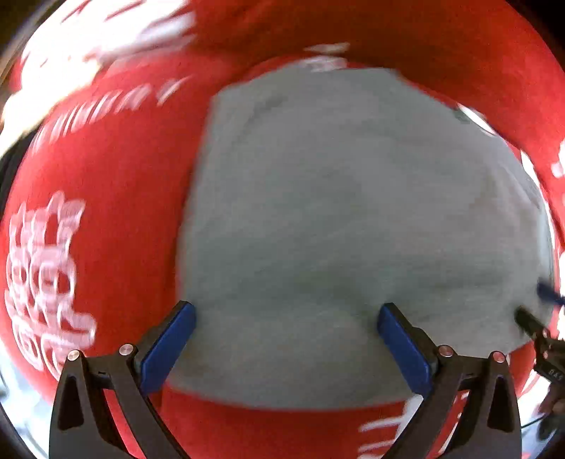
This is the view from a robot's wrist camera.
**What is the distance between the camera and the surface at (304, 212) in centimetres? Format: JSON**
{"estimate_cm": 12.5}

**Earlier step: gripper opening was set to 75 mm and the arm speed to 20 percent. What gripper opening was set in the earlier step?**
75 mm

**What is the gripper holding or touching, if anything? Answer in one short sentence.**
The fingers at the bottom overlap the grey fabric in view, but it isn't clear whether they are touching it.

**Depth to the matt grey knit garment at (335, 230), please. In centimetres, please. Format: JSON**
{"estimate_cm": 12.4}

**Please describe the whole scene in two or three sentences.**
A piece of grey fabric lies on a bright red surface that has white patterns on it. Dark gripper fingers with blue parts reach in from the bottom of the view, and more dark gripper parts show at the right edge. The background is blurry.

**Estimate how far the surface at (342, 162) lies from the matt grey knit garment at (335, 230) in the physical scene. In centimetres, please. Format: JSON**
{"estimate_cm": 4.4}

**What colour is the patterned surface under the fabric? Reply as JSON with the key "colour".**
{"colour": "red"}

